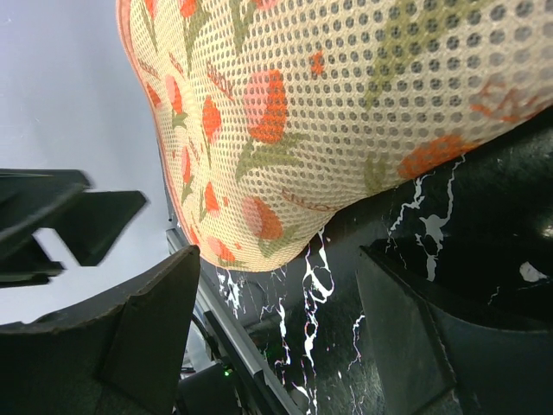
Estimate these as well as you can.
How far does the spot at <232, 302> lie from the point of view of this shot in centimeters? Round it. 35
distance from camera to the spot at <340, 227> in centimeters? Round it. 16
How much greater is the camera distance to the spot at <195, 89> than to the spot at <117, 382> in centimeters? Round it. 8
Please tell me the depth of the spot at <101, 316> as seen from the camera. Use centimeters. Round it. 8
what is distance of the spot at <365, 396> to the camera
Use centimeters. Round it. 18
Is the separation between the spot at <251, 379> and the camera under 60 centimeters? Yes or no? yes
Give me the direct distance from the spot at <195, 89> to the spot at <365, 396>. Use centimeters. Round it. 18
